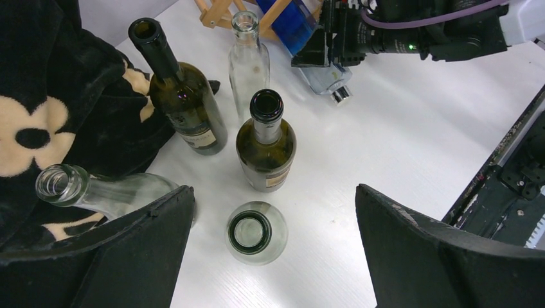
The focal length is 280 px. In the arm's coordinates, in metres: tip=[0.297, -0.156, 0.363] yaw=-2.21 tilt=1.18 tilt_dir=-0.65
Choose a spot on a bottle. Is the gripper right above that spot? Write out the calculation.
Bottle: pixel (180, 91)
Spot straight below the gripper: (274, 224)
Offset right in the picture ≈ -0.108 m
Offset up in the picture ≈ 0.142 m
Picture right, in the arm's axes = (cos(yaw), sin(yaw)) = (cos(-2.21), sin(-2.21)) = (-0.597, -0.803)
Picture up, in the arm's axes = (-sin(yaw), cos(yaw)) = (0.803, -0.597)
Move = offset right · picture right + offset up · picture up = -0.108 · (-0.597, -0.803) + 0.142 · (0.803, -0.597) = (0.179, 0.002) m
Goal = tip + move = (0.297, -0.156) + (0.179, 0.002) = (0.476, -0.154) m
Distance to move = √(0.179² + 0.002²) = 0.179 m
Lined up (within 0.02 m)? 0.179 ≥ 0.02, so no
